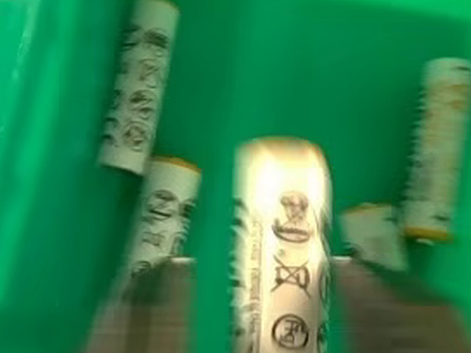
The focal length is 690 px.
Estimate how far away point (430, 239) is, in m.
0.188
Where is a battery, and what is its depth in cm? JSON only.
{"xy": [281, 300], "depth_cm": 10.0}
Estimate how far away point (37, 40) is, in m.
0.126
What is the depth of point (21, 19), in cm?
12.2
